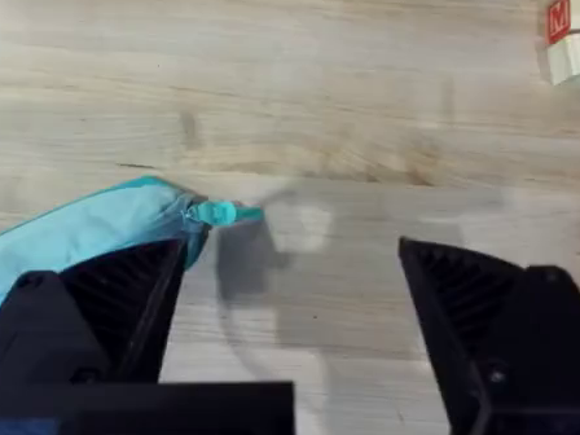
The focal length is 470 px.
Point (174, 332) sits 14.7 inches from the camera.
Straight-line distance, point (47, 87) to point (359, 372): 13.3 inches.
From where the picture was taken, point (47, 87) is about 15.0 inches away.
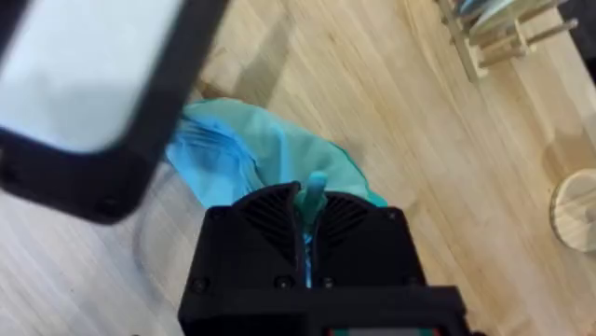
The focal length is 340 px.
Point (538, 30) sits 15.9 inches from the camera.
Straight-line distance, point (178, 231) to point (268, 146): 6.6 inches.
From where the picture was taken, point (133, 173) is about 2.8 inches away.
